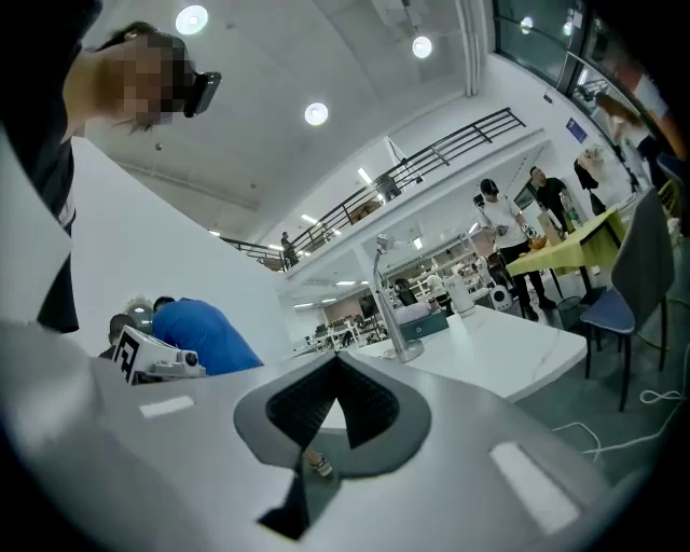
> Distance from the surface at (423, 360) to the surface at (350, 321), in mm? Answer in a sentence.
The actual distance between the surface at (350, 321) and the surface at (423, 360) is close to 7197 mm.
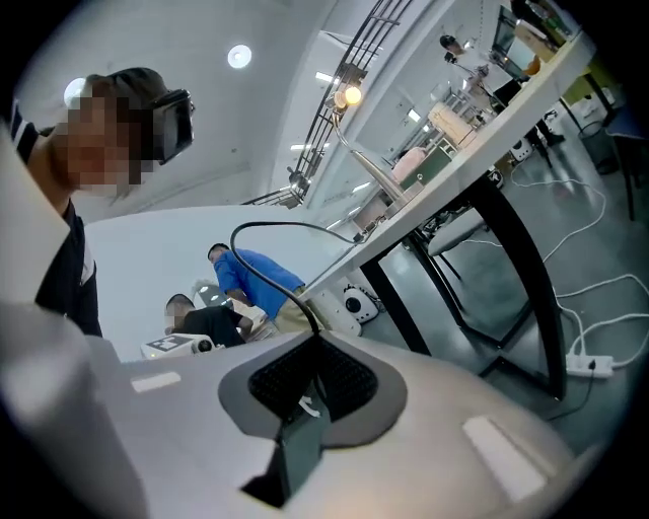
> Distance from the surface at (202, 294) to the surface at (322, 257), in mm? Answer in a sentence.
The actual distance between the surface at (322, 257) and the surface at (202, 294) is close to 1733 mm.
